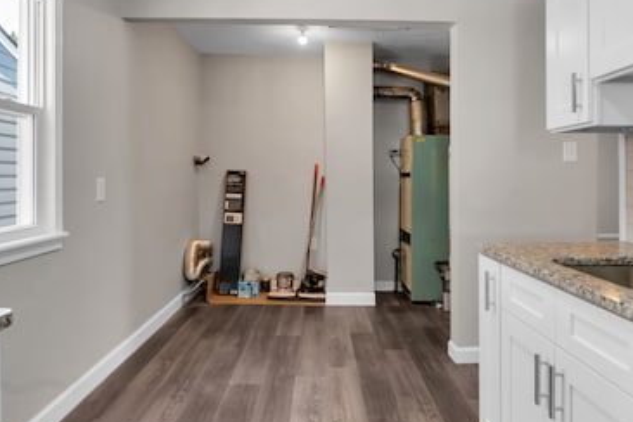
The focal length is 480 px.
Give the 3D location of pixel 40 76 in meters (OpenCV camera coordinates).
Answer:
(-1.27, -0.62, 2.31)

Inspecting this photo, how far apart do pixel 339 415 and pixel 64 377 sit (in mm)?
1363

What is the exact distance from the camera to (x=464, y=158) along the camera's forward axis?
3.09 metres

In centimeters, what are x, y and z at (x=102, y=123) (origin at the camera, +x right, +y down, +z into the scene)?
(-123, -51, 287)

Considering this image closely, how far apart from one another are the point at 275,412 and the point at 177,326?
5.77 feet

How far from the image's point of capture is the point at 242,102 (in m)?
5.09

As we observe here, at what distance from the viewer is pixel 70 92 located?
251cm

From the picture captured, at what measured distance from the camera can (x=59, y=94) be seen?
239 cm

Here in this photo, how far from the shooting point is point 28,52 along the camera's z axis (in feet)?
7.49

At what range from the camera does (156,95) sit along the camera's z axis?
12.4 feet

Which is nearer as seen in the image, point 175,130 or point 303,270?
point 175,130

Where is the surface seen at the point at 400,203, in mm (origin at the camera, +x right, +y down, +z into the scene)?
(924, -87, 5186)

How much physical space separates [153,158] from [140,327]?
1253 millimetres

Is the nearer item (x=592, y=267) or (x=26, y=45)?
(x=592, y=267)

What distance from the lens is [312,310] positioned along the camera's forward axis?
4361mm

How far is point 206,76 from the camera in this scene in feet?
16.7

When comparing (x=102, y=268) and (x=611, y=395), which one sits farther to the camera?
(x=102, y=268)

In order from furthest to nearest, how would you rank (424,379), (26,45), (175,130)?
(175,130) > (424,379) > (26,45)

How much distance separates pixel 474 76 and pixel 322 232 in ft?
8.03

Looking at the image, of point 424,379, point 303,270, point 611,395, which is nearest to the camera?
point 611,395

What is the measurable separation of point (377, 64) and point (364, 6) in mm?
1711

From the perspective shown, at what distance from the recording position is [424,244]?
15.0ft

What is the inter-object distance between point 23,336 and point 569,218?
10.2 ft
